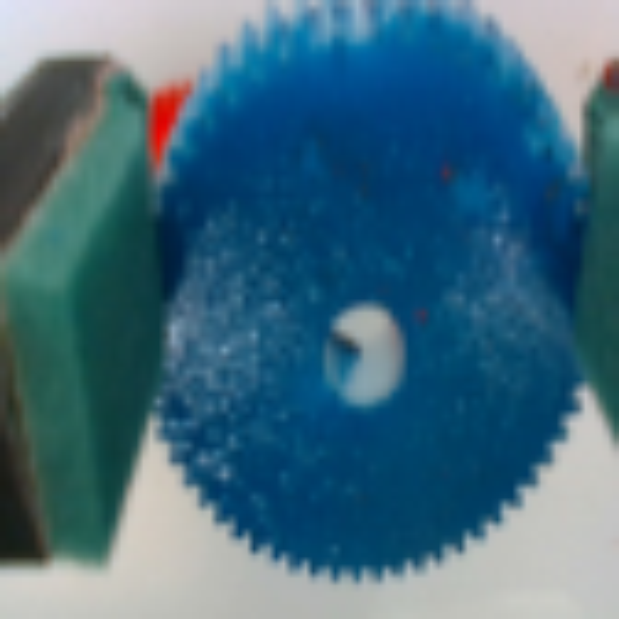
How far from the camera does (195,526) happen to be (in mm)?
377

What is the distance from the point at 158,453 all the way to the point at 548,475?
0.290 m

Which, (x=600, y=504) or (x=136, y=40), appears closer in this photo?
(x=136, y=40)

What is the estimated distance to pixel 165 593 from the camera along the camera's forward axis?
39.6 centimetres

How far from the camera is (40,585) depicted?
387mm

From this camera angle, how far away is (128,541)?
379 mm

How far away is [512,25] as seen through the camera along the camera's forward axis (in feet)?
1.049

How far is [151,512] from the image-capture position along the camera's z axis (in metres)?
0.372

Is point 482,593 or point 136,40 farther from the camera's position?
point 482,593

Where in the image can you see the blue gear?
(350, 327)

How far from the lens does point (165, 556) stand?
1.263 ft

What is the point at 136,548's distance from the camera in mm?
382

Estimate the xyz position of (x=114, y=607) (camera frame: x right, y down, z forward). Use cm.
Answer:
(-16.0, 23.9, 39.8)

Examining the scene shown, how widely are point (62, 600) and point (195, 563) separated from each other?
121 millimetres

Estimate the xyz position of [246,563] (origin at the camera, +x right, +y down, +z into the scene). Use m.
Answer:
(-0.049, 0.191, 0.392)

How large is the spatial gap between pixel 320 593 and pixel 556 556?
0.656 feet

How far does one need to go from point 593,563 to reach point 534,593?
0.058 meters
